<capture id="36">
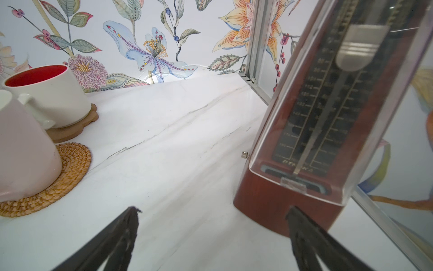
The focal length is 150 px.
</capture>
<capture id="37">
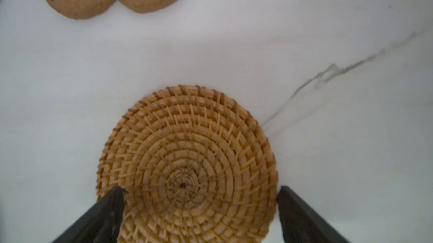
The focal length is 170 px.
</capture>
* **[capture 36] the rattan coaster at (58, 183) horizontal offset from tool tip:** Left: 204 mm
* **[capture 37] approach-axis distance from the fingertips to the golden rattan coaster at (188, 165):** 8 mm
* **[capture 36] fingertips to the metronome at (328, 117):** 98 mm
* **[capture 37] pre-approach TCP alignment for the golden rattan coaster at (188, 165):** Left: 7 mm, up: 15 mm
